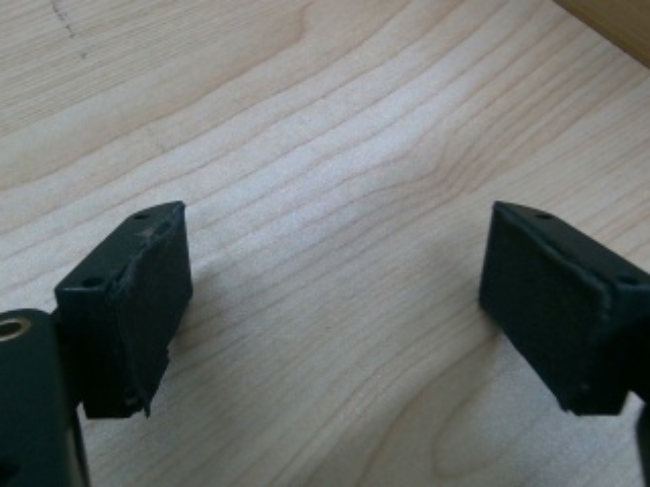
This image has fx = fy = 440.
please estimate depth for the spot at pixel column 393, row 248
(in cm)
about 11.0 centimeters

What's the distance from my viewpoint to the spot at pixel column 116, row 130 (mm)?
about 121 millimeters

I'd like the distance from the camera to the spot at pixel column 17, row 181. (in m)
about 0.113 meters

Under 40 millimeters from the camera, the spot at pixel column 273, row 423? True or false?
false

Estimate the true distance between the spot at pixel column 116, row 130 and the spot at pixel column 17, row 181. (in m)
about 0.029 meters

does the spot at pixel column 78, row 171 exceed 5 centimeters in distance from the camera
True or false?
true

